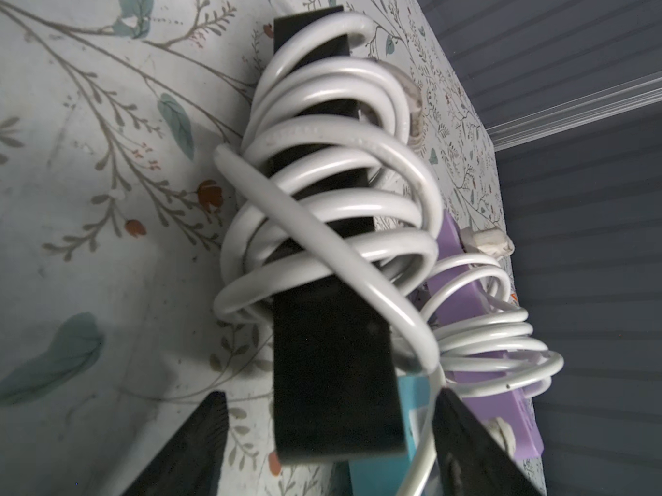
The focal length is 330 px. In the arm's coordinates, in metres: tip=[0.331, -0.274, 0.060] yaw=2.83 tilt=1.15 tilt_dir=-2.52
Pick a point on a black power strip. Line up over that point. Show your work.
Black power strip: at (328, 344)
Where the gripper would land: (239, 396)
Error right in the picture ≈ -0.018 m (measured in the arm's xy plane; from this camera angle, the point appears right of the landing spot)
Error up in the picture ≈ 0.016 m
Picture right, in the arm's axes = (cos(yaw), sin(yaw)) = (cos(2.83), sin(2.83)) = (-0.952, 0.307)
Picture up, in the arm's axes = (-sin(yaw), cos(yaw)) = (-0.307, -0.952)
Move = error right × picture right + error up × picture up = -0.018 × (-0.952, 0.307) + 0.016 × (-0.307, -0.952) = (0.012, -0.021) m
New position = tip + move = (0.331, -0.274) + (0.012, -0.021) = (0.343, -0.295) m
Length of the move = √(0.012² + (-0.021)²) = 0.024 m
Already lined up (within 0.02 m)? 0.024 ≥ 0.02, so no
